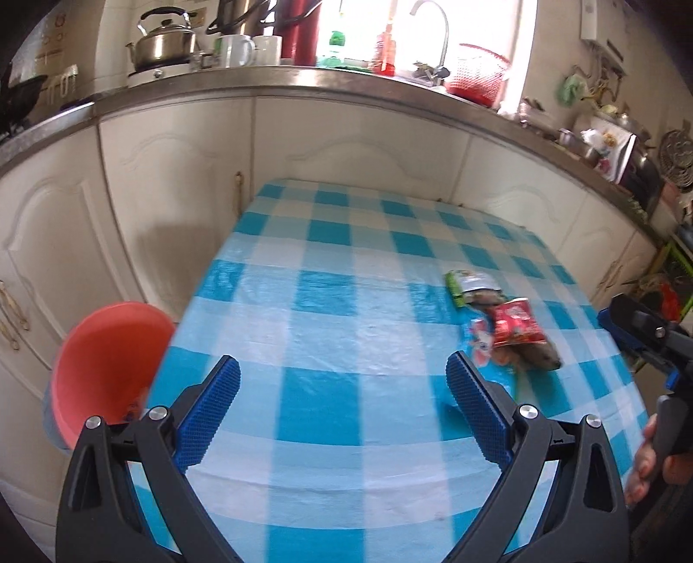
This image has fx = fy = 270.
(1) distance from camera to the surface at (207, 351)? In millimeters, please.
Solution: 179
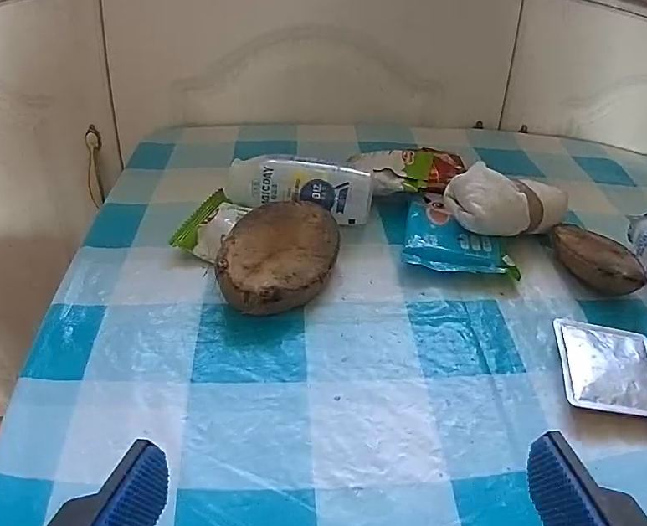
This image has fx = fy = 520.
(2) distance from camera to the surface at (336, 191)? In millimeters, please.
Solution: 320
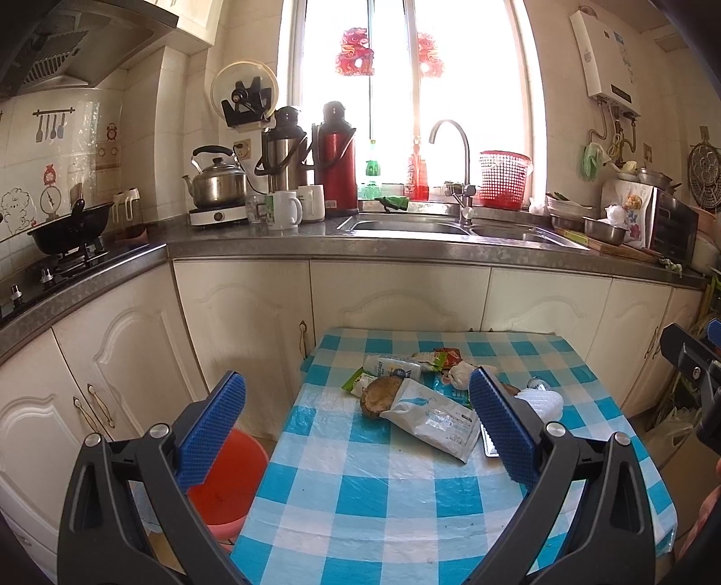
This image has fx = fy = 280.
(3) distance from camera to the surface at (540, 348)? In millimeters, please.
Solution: 525
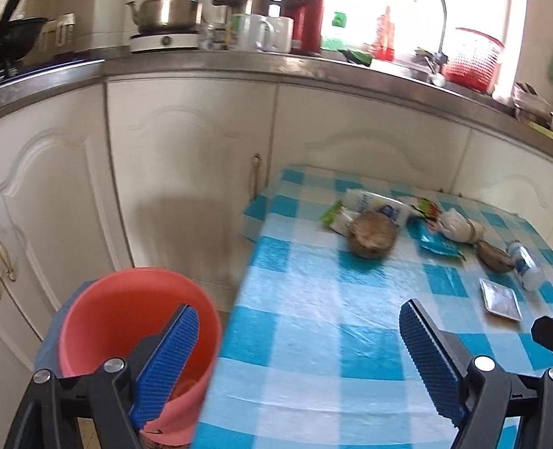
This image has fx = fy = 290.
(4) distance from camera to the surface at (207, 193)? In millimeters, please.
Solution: 649
